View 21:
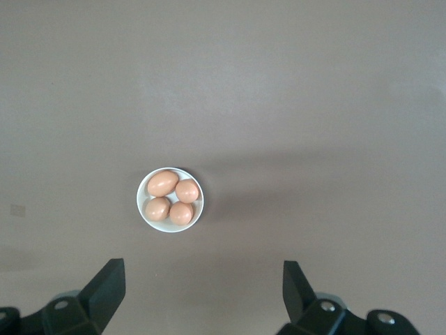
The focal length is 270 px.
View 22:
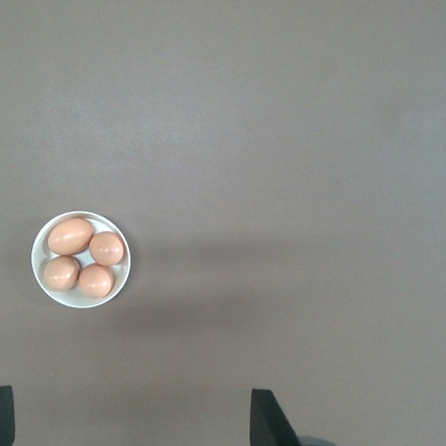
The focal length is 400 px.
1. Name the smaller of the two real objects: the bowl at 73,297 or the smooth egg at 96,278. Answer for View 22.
smooth egg
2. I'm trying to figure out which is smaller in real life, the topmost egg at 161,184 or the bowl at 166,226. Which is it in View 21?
topmost egg
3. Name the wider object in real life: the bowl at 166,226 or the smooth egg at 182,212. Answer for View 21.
bowl
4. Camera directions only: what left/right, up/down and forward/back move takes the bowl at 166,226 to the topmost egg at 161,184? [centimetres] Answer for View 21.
left 1 / up 8 / back 1
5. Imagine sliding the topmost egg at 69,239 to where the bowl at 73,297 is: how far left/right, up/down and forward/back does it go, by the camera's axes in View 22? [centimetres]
right 0 / down 7 / forward 1
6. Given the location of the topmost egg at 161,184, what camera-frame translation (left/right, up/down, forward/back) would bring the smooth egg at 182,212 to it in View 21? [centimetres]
left 4 / up 5 / forward 0
